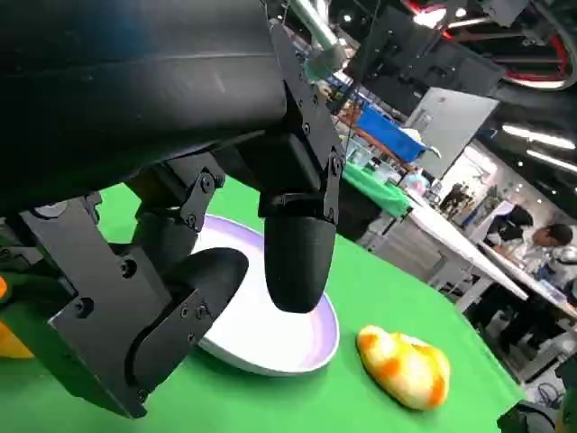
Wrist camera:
Report the depth value at the plate at (270,348).
(A) 0.2 metres
(B) 0.5 metres
(C) 0.3 metres
Answer:
C
Between point (487,100) and point (515,54), which is nearer the lens?
(A) point (515,54)
(B) point (487,100)
Answer:
B
If I'm looking through this camera, how far away is point (478,314)?
(A) 5.4 metres
(B) 1.7 metres
(C) 0.9 metres
(D) 3.0 metres
Answer:
D
